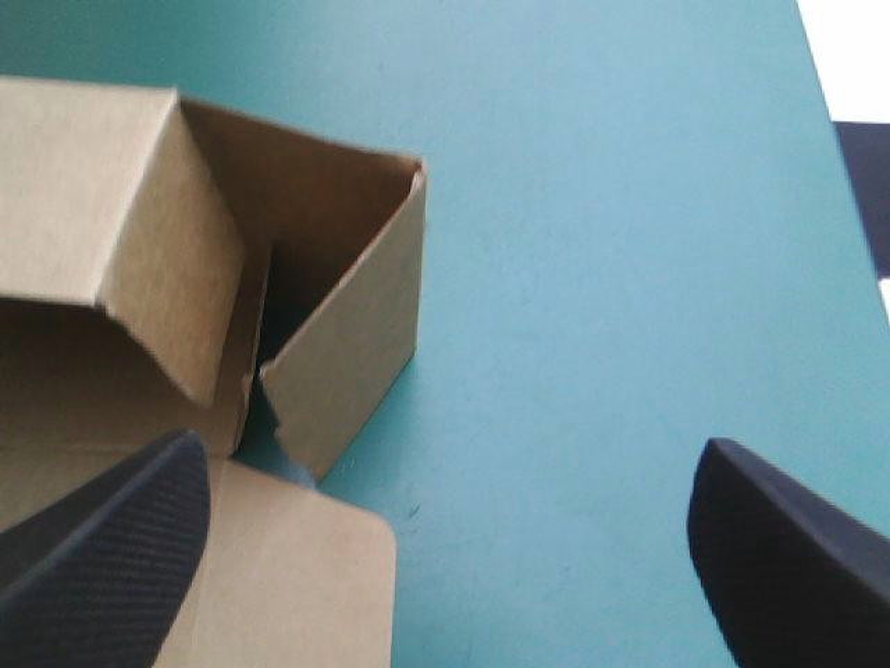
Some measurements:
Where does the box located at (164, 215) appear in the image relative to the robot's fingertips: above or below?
above
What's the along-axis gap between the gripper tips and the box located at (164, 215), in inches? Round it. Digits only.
7
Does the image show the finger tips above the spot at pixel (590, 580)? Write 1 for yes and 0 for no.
1
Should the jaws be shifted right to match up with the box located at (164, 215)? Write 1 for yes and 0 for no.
0
